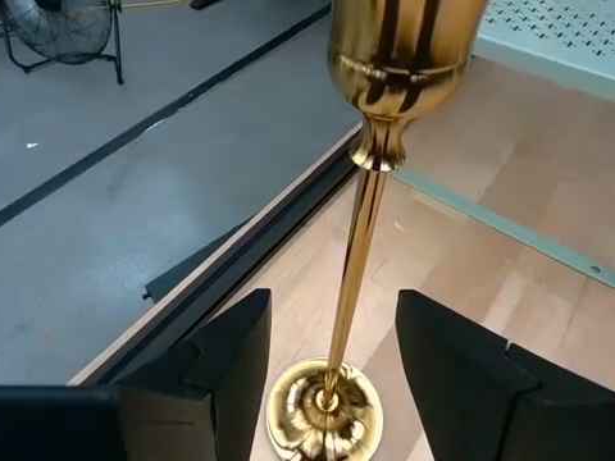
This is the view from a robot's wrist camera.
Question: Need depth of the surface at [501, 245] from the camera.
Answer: roughly 1.1 ft

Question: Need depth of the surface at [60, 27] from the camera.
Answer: roughly 6.0 ft

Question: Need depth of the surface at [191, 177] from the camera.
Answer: roughly 5.1 ft

